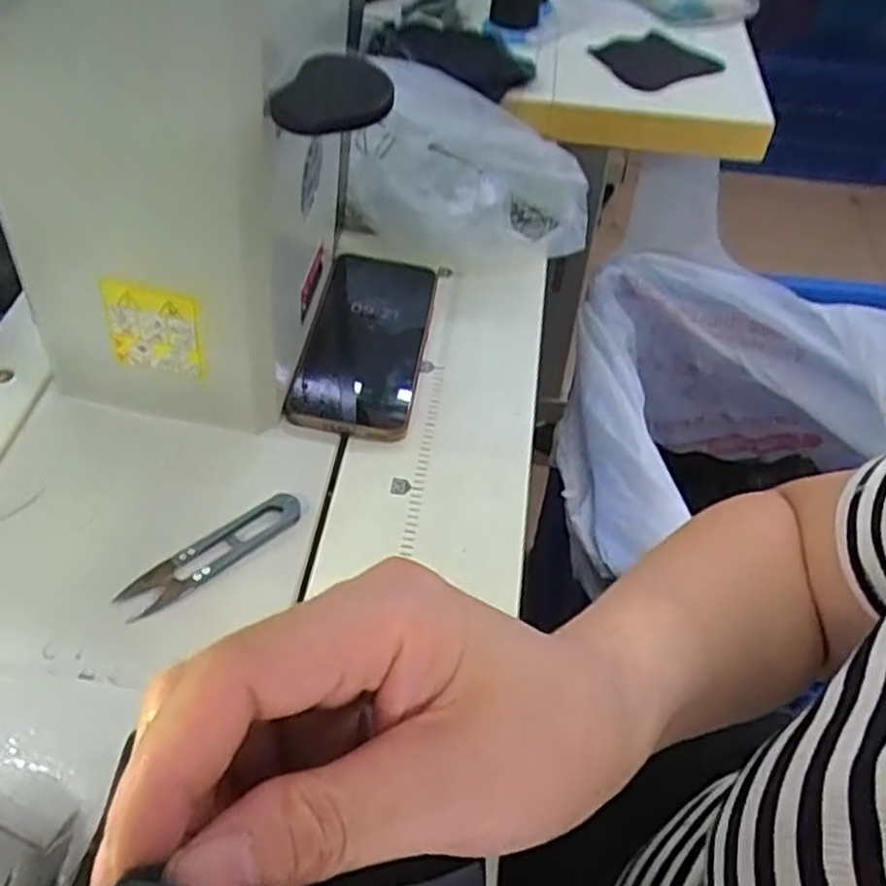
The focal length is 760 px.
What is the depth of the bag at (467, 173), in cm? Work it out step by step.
Edge pixels: (347, 182), (588, 184)
Actual size: about 17.7 cm
Size in pixels = sqrt((588 - 347)^2 + (184 - 182)^2) = 241 px
Depth = focal length * actual size / size in pixels = 760 * 17.7 / 241 = 55.8 cm
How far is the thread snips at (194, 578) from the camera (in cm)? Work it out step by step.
Edge pixels: (117, 602), (293, 495)
Actual size: about 11.0 cm
Size in pixels = sqrt((293 - 117)^2 + (602 - 495)^2) = 206 px
Depth = focal length * actual size / size in pixels = 760 * 11.0 / 206 = 40.6 cm
